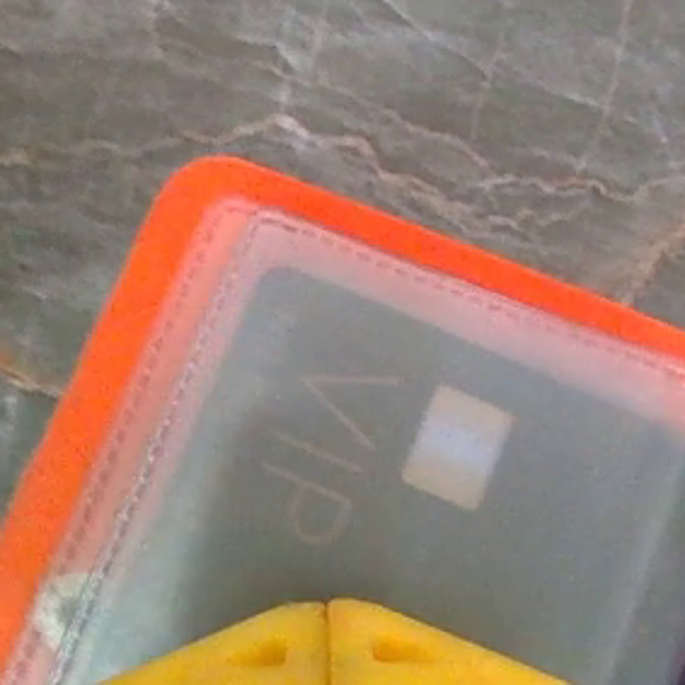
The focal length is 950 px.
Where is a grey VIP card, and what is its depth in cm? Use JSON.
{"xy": [446, 473], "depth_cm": 10.2}
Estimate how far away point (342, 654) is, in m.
0.079
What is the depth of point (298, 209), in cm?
11.2
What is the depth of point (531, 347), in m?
0.105
